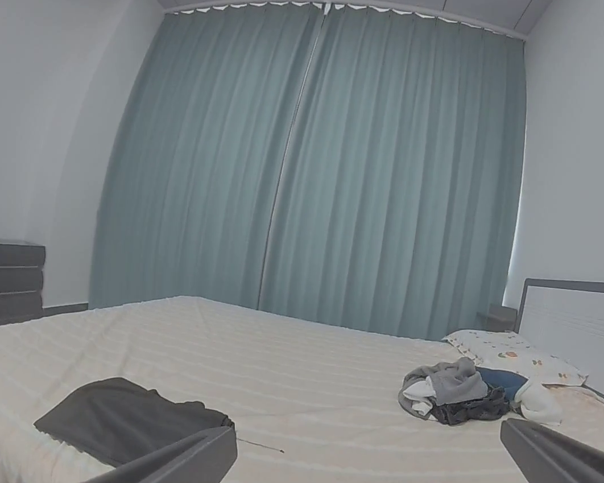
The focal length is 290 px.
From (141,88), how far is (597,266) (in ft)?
11.54

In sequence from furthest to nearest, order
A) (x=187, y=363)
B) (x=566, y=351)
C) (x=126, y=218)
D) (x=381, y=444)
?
(x=126, y=218), (x=566, y=351), (x=187, y=363), (x=381, y=444)

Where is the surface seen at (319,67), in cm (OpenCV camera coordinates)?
(9.4, -133.0, 213.0)

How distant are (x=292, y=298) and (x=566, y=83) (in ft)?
7.35

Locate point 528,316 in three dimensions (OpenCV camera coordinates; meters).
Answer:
(1.232, 0.389, 1.281)

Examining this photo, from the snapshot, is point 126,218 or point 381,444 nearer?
point 381,444

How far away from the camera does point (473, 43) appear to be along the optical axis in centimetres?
189.7

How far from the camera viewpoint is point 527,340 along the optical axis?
3.998 feet

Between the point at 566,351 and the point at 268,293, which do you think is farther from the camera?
the point at 268,293

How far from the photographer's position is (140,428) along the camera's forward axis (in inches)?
16.48

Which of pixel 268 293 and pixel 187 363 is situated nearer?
pixel 187 363

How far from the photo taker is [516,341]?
3.909 feet

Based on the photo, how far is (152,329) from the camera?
39.71 inches

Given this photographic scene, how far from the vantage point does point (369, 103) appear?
202.0 centimetres

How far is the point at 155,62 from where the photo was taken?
2.50 metres

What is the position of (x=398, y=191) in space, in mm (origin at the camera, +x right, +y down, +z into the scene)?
(639, -348, 1923)

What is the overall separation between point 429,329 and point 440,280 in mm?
345

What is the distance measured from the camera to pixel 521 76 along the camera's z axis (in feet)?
5.84

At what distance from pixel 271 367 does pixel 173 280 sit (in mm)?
1646

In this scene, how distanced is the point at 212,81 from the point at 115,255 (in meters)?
1.62

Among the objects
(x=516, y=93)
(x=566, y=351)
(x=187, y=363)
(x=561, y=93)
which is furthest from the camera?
(x=516, y=93)

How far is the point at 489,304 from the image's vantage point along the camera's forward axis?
1.74 metres

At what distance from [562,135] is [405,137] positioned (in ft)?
3.34
